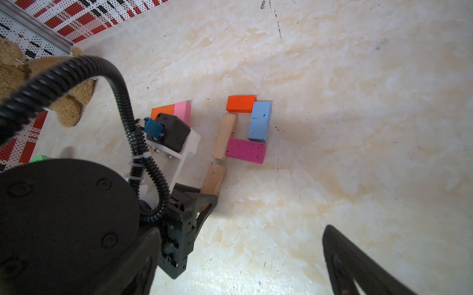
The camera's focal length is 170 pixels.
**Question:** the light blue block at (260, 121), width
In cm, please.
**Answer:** 3.0

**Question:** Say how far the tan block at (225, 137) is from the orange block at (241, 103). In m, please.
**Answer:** 0.061

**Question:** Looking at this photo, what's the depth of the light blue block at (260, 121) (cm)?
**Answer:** 26.4

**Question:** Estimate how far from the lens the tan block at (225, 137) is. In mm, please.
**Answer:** 280

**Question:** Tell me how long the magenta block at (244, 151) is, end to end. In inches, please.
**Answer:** 2.5

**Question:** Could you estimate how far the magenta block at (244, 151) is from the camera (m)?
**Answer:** 0.260

